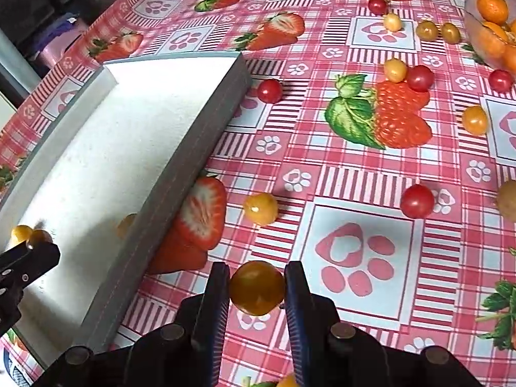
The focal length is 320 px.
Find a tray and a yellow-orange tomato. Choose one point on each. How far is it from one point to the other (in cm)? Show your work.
Tray: pixel (212, 115), depth ≈ 23.2 cm
Yellow-orange tomato: pixel (256, 286), depth ≈ 11.4 cm
Difference across the image ≈ 9.9 cm
Depth difference = 23.2 - 11.4 = 11.8 cm
Straight-line distance = sqrt(difference across the image^2 + depth difference^2) = sqrt(9.9^2 + 11.8^2) = 15.4 cm
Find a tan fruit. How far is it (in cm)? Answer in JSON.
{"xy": [515, 200], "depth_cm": 13.6}
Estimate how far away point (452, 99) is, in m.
0.208
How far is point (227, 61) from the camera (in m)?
0.263
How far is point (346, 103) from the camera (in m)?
0.235
